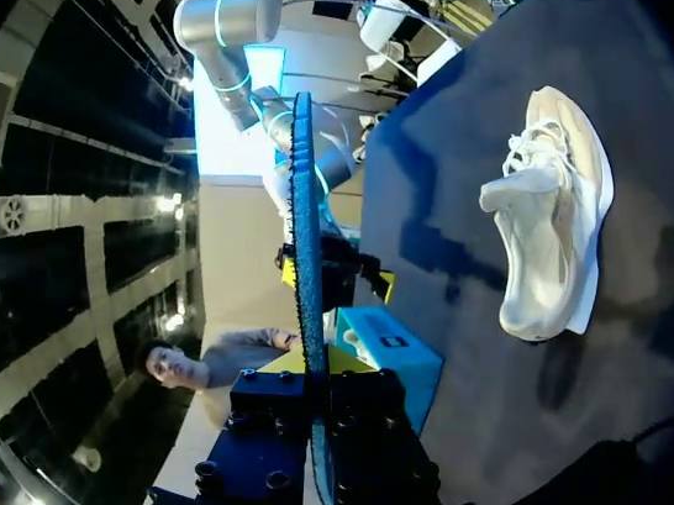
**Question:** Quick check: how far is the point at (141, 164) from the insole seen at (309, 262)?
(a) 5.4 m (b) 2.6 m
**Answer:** a

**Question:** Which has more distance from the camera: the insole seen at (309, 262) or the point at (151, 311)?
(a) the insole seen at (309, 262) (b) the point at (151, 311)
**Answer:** b

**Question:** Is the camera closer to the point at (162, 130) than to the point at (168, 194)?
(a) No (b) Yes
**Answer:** b

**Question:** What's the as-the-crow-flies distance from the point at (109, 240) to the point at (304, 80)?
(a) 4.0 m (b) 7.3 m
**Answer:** a

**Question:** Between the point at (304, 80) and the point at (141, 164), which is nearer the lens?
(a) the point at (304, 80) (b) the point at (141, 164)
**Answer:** a

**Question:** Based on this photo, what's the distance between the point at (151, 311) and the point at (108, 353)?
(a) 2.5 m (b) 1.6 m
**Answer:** b

